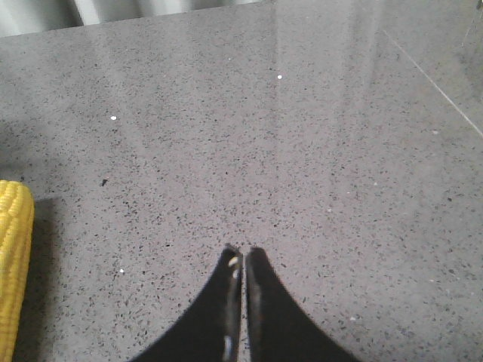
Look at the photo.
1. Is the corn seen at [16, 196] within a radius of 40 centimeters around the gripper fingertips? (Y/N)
Y.
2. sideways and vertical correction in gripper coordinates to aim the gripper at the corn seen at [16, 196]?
16.8 centimeters left, then 4.2 centimeters down.
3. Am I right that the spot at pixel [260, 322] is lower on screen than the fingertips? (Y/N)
Y.
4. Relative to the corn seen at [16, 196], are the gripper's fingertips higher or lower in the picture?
Lower.
